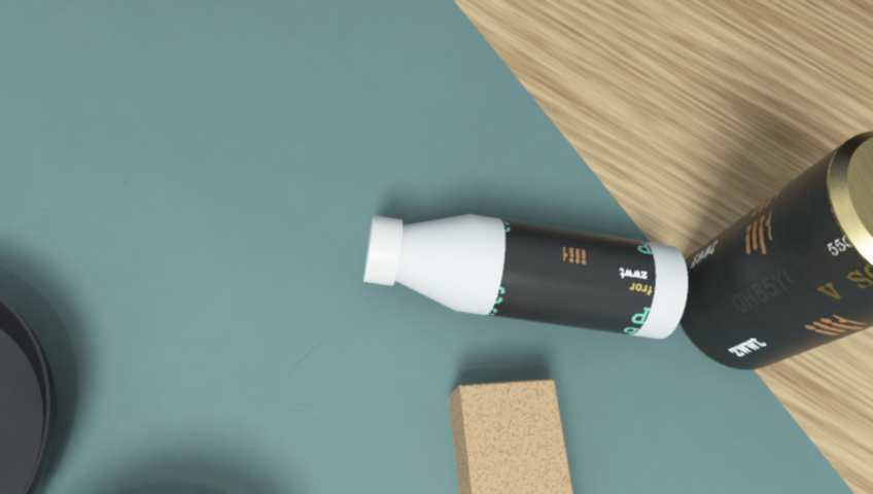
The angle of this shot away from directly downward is 25°.
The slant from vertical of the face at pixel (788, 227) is 0°.
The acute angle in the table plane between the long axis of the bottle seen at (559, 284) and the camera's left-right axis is 5°.
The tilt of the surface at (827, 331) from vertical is 0°.
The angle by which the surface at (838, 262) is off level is 90°.
